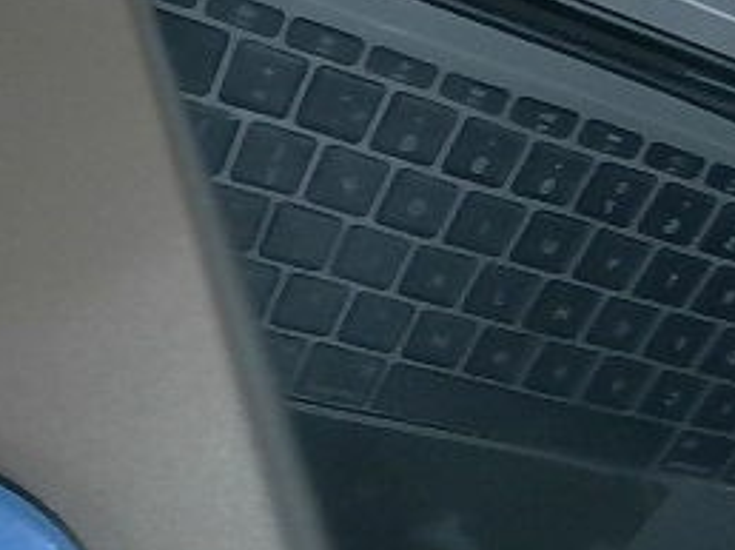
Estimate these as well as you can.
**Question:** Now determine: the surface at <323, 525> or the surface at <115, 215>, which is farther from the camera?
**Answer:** surface at <115, 215>

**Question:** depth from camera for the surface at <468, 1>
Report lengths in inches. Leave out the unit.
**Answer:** 11.0

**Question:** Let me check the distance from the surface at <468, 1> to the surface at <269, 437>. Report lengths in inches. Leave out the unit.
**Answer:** 7.9

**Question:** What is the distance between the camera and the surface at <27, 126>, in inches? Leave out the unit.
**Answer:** 10.7

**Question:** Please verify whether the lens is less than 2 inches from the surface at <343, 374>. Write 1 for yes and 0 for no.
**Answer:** 0

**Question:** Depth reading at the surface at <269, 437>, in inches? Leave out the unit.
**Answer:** 3.8

